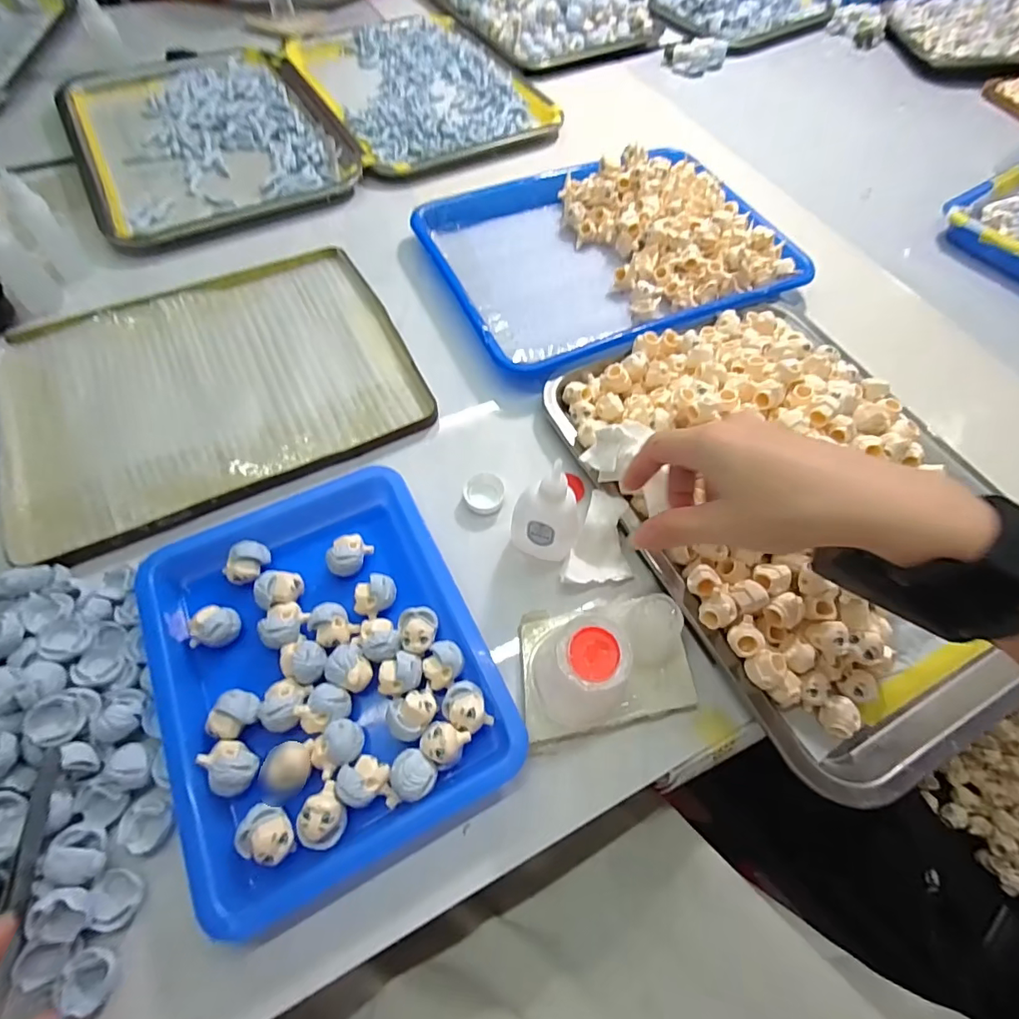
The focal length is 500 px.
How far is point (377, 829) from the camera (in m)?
0.284
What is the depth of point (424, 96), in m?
0.644
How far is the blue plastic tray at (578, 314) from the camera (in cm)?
48.6
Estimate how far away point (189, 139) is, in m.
0.572
